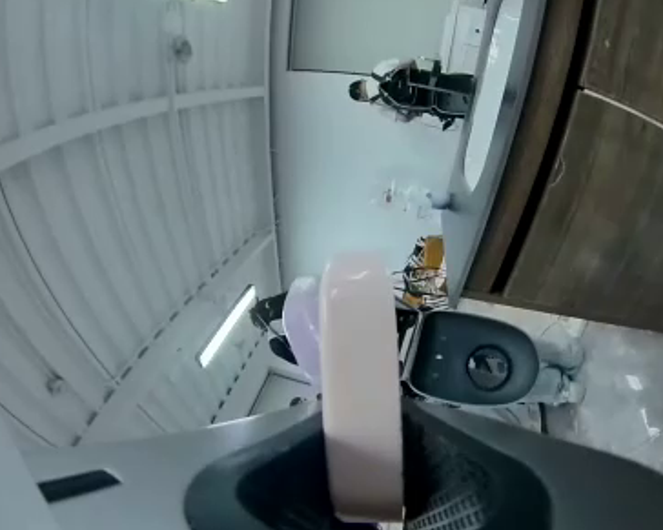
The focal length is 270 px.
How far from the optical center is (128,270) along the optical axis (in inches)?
80.77

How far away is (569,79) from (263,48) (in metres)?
3.483

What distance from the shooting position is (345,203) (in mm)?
3576

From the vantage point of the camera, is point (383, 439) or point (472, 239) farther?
point (472, 239)

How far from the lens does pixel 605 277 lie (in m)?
0.339

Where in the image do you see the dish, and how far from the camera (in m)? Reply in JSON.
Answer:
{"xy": [359, 388], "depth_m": 0.079}

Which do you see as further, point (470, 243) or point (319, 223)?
point (319, 223)

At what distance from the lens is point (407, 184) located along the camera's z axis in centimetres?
317.2

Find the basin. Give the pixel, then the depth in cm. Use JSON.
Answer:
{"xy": [487, 77], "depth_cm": 51.6}

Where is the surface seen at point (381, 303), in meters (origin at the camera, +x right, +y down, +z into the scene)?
(0.016, 0.012, 0.084)

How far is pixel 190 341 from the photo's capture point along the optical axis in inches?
105.23

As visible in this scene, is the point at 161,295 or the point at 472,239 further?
the point at 161,295

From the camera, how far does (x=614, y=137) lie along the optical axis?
0.242 m

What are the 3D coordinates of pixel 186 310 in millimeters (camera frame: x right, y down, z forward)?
(-1534, 464, 2769)

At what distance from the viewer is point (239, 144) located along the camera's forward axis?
3014 millimetres

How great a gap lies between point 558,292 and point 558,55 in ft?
1.261

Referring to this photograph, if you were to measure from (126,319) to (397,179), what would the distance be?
10.319 feet

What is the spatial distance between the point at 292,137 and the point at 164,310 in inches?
97.13

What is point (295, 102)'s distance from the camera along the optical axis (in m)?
3.107
